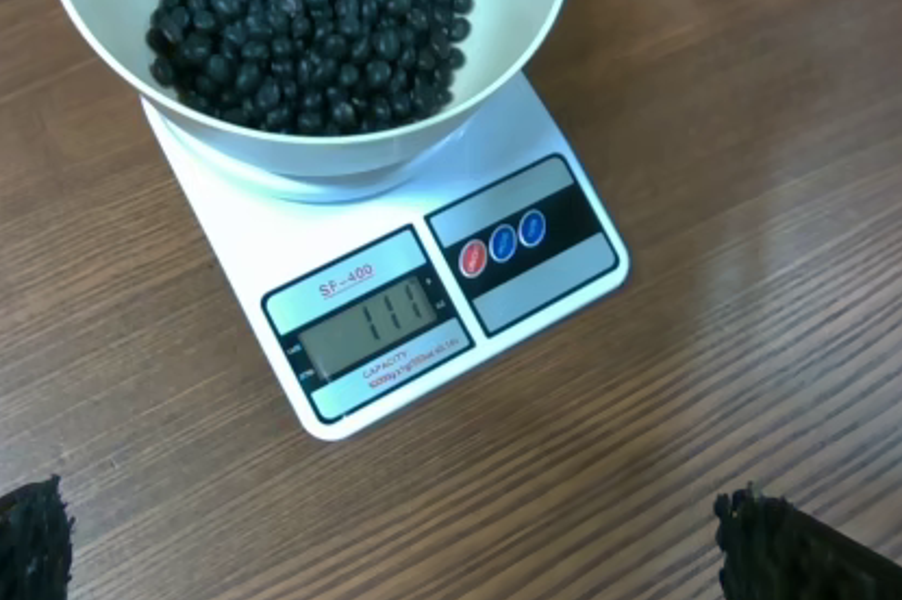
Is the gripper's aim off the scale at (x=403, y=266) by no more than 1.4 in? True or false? False.
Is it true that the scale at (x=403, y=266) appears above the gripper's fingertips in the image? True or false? True.
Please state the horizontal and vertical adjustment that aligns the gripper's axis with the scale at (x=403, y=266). Left by 4 mm and down by 47 mm.
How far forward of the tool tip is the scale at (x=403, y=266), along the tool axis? 183 mm.
